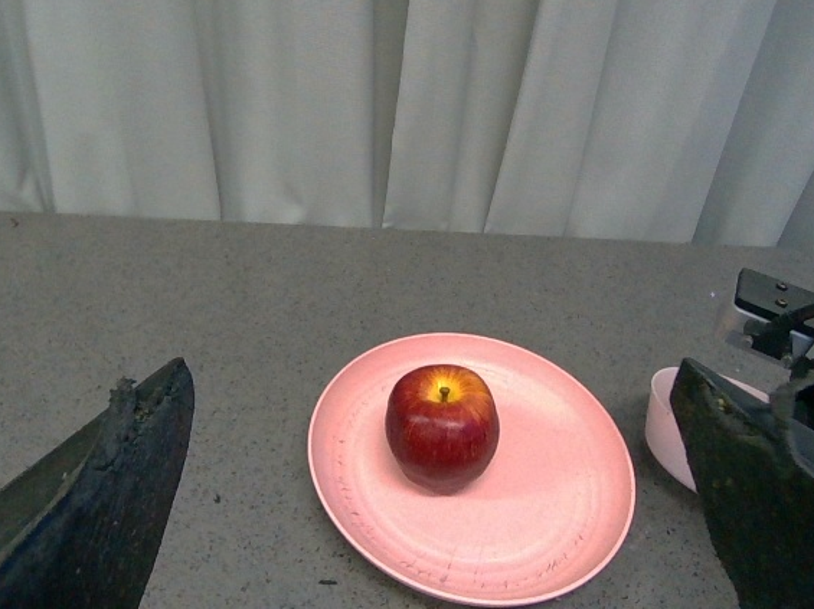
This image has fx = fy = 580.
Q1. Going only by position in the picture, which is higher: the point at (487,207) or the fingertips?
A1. In the picture, the point at (487,207) appears higher than the fingertips.

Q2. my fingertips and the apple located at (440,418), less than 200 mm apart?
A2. no

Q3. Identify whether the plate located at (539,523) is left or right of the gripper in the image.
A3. With respect to the fingers, the plate located at (539,523) is located on the right.

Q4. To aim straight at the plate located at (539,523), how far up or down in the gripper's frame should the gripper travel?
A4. In the gripper's frame, the plate located at (539,523) sits relative to its pointing line, up or down, at 271 mm down.

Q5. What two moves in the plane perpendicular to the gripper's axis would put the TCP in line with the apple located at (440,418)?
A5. Aligning the claw with the apple located at (440,418) in the gripper's own frame takes 32 mm right and 197 mm down.

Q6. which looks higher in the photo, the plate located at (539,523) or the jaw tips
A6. The jaw tips are higher in the photo.

